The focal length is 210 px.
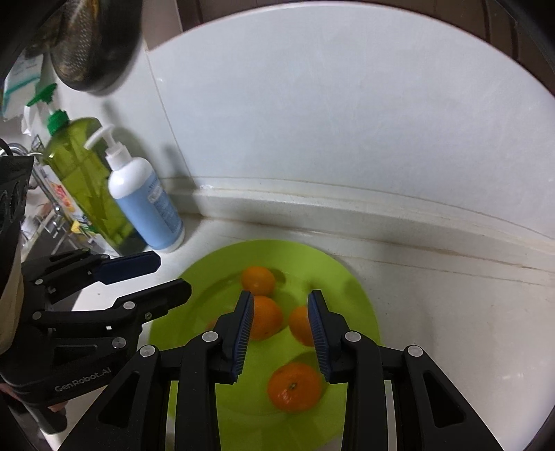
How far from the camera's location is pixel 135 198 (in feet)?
0.627

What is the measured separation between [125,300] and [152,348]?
4.6cm

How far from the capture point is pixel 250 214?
27.4cm

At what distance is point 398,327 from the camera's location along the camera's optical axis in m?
0.174

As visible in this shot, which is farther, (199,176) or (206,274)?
(199,176)

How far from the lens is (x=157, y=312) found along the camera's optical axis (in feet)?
0.342

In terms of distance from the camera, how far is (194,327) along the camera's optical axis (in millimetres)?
193

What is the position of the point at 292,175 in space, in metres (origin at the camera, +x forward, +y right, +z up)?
(0.227, 0.013, 0.070)

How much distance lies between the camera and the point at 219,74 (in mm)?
151

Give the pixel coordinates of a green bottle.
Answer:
(87, 184)

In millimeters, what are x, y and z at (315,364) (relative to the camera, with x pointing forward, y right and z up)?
(161, 30, -109)

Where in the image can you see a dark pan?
(94,45)

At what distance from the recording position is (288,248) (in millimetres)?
226

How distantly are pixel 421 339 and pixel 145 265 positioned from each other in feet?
0.849

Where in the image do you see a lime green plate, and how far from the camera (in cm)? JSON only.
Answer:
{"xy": [350, 278], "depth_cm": 19.4}

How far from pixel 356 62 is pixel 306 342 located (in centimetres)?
22.9

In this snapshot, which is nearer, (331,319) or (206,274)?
(331,319)

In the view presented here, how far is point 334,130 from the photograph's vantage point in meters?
0.173

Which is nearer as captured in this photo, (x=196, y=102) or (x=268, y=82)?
(x=268, y=82)

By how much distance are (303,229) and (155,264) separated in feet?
0.576
